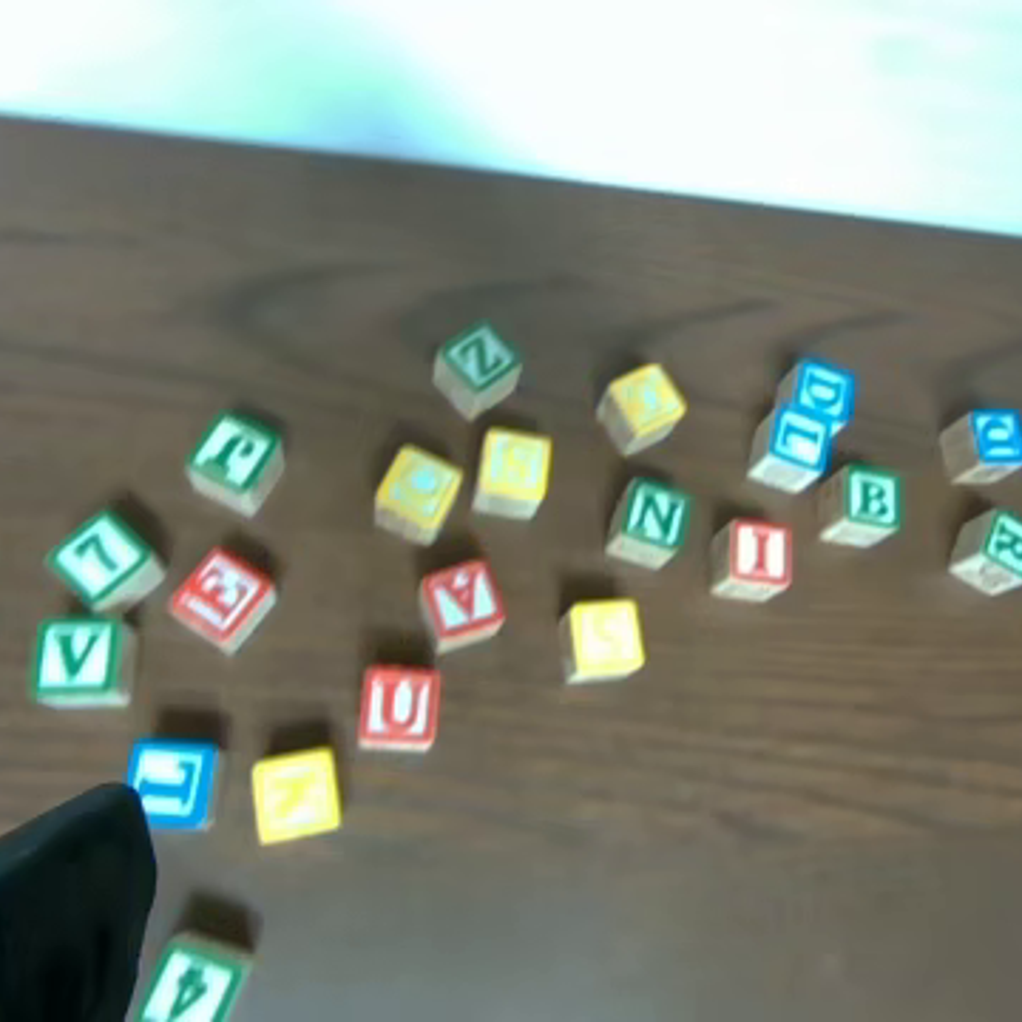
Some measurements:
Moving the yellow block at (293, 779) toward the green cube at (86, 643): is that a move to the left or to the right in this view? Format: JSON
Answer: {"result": "left"}
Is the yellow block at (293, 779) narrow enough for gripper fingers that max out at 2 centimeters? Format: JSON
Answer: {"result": false}
